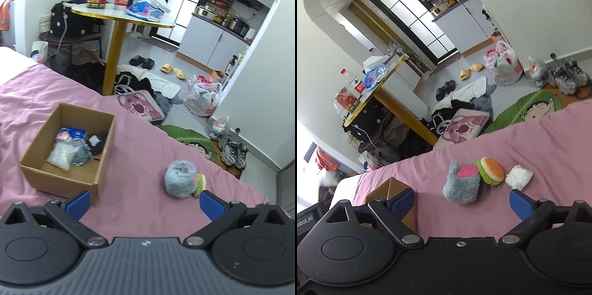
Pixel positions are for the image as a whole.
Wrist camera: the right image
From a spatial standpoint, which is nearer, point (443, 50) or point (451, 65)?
point (451, 65)

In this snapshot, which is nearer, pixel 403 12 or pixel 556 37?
pixel 556 37

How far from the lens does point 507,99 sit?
1065mm

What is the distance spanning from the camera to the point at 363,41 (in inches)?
83.99

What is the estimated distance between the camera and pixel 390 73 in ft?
2.220

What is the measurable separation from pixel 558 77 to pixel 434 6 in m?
2.042

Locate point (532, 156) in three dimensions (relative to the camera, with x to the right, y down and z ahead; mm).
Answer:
(154, 15, 268)

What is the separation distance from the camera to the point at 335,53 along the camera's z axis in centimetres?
110.1

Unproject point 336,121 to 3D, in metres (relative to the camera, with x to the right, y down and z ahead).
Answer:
(-1.019, -0.243, 1.344)

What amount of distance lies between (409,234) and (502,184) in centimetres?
25.6

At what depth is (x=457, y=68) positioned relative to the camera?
6.613ft

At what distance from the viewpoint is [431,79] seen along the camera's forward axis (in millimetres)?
2449

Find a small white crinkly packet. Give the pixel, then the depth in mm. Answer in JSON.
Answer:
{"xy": [519, 177], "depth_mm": 243}

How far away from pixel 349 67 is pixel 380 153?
2.771 ft

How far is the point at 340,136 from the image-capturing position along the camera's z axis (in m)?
1.363

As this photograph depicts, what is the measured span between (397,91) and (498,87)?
3.003 feet

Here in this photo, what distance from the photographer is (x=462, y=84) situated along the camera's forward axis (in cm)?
163.8

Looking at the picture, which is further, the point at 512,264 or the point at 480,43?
the point at 480,43
